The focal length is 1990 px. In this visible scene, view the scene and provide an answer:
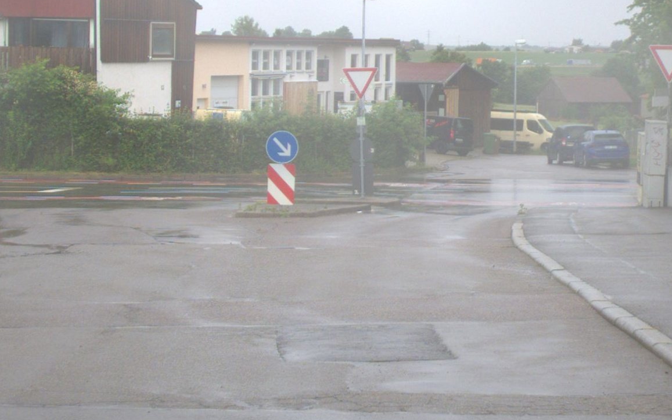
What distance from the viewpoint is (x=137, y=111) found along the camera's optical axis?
6527 cm

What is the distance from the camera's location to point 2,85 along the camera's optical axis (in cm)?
6593

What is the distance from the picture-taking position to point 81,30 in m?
76.0

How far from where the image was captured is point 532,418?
11195 millimetres

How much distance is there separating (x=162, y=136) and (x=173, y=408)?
2117 inches

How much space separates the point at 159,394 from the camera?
38.9ft

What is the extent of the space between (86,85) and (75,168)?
2.72 meters

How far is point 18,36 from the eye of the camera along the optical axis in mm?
76695

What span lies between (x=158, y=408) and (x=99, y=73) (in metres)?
55.3

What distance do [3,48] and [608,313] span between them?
193 feet

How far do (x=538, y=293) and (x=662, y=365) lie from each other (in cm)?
611

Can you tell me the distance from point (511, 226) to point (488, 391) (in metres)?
20.3

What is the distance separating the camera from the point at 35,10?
7607cm

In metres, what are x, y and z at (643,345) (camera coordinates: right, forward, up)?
(2.26, 14.63, -0.99)

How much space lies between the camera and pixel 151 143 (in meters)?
65.1

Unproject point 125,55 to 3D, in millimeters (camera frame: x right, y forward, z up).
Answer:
(-7792, 73798, 5688)

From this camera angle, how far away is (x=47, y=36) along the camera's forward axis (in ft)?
261

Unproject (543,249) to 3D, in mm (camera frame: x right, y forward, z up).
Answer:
(2680, 25697, -511)
